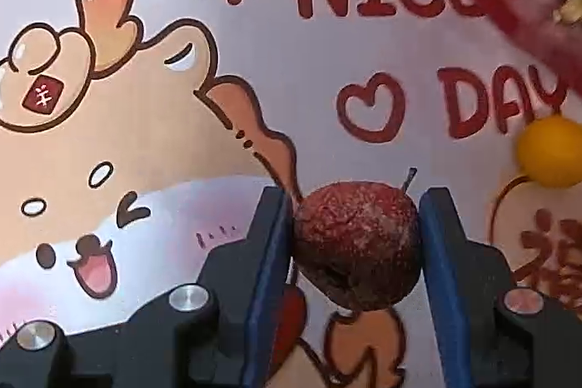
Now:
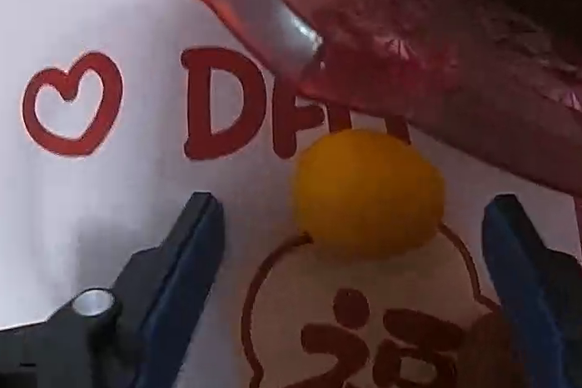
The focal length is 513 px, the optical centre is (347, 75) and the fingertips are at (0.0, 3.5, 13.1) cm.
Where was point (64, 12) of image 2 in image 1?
[351, 45]
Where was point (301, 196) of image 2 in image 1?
[517, 158]
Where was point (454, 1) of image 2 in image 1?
out of view
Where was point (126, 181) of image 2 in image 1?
[417, 155]
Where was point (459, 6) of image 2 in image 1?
out of view
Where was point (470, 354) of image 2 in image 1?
out of view
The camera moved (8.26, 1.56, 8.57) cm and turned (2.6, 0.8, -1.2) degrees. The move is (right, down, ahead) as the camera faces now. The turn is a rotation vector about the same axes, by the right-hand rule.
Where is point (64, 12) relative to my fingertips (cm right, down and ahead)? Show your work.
Same point in image 1: (351, 45)
Lens distortion: too large to triangulate
Depth ≈ 13.4 cm
Right of the camera ≈ -8.3 cm
Down from the camera ≈ -1.8 cm
From the fingertips = (right, down, depth) − fingertips = (-8.3, -1.8, 13.4) − (0.0, 3.5, 13.1) = (-8.3, -5.3, 0.3) cm
Would the fingertips close on that exact spot? no
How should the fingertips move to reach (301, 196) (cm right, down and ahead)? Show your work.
Same point in image 1: (517, 158)
Lens distortion: too large to triangulate
Depth ≈ 11.6 cm
Right of the camera = (x − centre x) × depth ÷ focal length = (301 − 347) × 11.6 ÷ 513 = -1.0 cm
Down from the camera = (y − centre y) × depth ÷ focal length = (196 − 75) × 11.6 ÷ 513 = 2.7 cm
From the fingertips = (right, down, depth) − fingertips = (-1.0, 2.7, 11.6) − (0.0, 3.5, 13.1) = (-1.0, -0.8, -1.5) cm
Would the fingertips close on that exact spot? maybe
